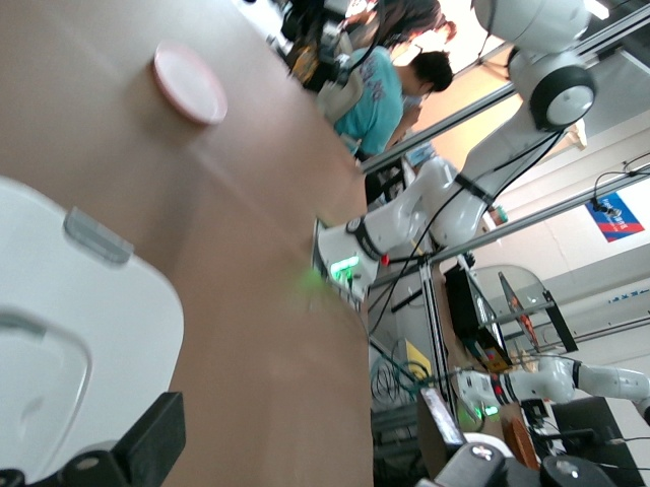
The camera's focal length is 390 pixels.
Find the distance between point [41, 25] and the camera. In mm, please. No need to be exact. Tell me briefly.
Point [41, 25] sits 595 millimeters from the camera.

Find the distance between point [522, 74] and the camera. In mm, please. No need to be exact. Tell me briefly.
Point [522, 74] sits 652 millimeters from the camera.

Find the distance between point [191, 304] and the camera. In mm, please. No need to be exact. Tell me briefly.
Point [191, 304] sits 623 millimeters from the camera.

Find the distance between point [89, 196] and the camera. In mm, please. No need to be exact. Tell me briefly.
Point [89, 196] sits 549 millimeters from the camera.

